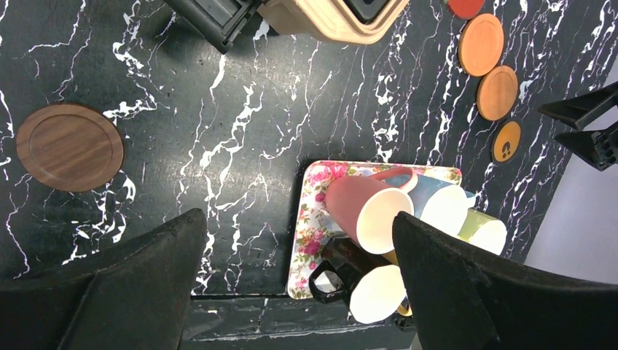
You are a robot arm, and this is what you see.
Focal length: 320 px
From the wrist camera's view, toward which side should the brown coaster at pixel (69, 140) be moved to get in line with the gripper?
Right.
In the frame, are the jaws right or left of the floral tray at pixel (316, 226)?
Left.
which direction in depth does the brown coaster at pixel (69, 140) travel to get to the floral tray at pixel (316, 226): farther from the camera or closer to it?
Farther.
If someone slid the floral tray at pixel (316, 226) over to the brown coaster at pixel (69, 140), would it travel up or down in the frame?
Up.
